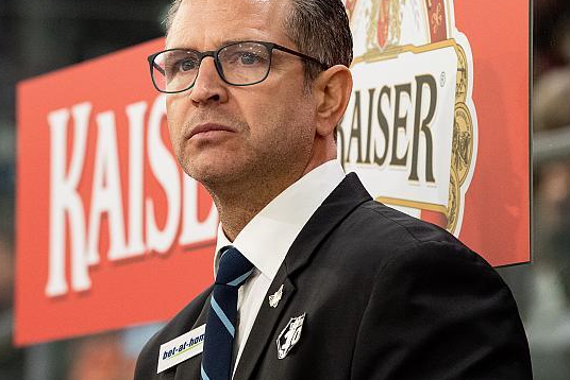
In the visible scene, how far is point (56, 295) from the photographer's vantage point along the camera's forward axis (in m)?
8.65

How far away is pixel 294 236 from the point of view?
491 cm

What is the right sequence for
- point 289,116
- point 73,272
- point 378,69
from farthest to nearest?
1. point 73,272
2. point 378,69
3. point 289,116

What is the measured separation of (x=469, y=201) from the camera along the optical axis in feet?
18.2

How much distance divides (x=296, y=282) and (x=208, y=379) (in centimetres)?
26

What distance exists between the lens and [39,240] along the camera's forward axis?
8.79 metres

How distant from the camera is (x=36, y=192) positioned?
886 centimetres

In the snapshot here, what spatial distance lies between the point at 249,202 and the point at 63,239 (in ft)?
12.0

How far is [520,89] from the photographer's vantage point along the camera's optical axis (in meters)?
5.33

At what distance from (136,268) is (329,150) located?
297 centimetres

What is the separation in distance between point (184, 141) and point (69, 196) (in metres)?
3.69

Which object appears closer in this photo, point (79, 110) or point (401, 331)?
point (401, 331)

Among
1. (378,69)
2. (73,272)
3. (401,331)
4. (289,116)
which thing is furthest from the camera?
(73,272)

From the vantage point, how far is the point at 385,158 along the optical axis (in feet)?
19.5

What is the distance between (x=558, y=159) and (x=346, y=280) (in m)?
0.93

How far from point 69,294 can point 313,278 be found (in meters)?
3.99

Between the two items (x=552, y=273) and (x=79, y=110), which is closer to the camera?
(x=552, y=273)

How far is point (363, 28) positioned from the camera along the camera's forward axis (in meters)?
6.23

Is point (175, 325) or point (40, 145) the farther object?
point (40, 145)

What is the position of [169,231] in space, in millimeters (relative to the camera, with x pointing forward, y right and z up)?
(7749, -293, -107)

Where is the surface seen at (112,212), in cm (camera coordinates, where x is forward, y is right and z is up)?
(829, -47, -6)

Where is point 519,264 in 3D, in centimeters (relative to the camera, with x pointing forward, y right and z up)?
(536, 41, -13)

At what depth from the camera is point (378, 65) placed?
6.06 m
